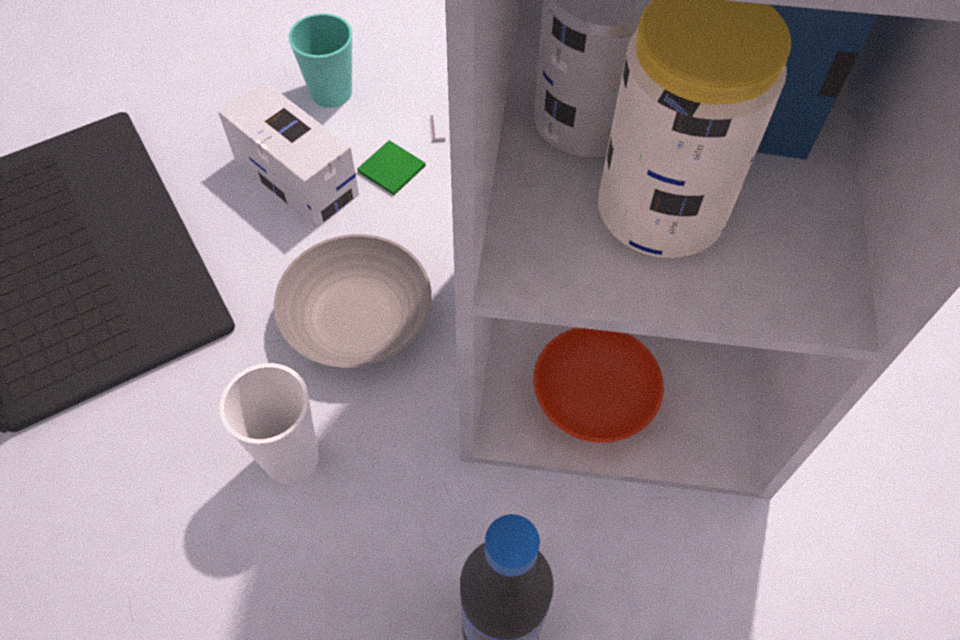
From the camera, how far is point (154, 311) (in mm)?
803

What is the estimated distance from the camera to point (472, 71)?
361 millimetres

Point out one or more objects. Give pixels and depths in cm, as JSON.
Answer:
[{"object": "cup", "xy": [327, 69], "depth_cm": 89.5}, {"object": "bowl", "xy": [598, 384], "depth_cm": 76.4}]

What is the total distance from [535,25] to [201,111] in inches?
17.96

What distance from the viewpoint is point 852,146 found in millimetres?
590

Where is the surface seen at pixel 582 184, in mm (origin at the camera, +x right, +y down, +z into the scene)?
(67, -89, 571)

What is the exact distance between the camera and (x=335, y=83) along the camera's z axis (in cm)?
91.8

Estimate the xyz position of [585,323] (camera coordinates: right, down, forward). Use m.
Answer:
(0.064, 0.002, 0.523)

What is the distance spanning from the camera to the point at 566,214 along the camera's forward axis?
0.558 metres

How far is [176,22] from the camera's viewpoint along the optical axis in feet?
3.342

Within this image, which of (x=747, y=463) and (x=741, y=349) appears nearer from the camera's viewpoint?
(x=747, y=463)

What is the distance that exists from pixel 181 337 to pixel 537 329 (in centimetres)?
32.4

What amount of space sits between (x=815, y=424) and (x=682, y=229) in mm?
195

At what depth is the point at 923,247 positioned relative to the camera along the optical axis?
0.466 metres

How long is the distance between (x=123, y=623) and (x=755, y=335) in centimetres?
51.9

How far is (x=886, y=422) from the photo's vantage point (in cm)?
76.3

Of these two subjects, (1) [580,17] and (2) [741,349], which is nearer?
(1) [580,17]

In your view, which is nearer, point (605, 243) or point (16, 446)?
point (605, 243)
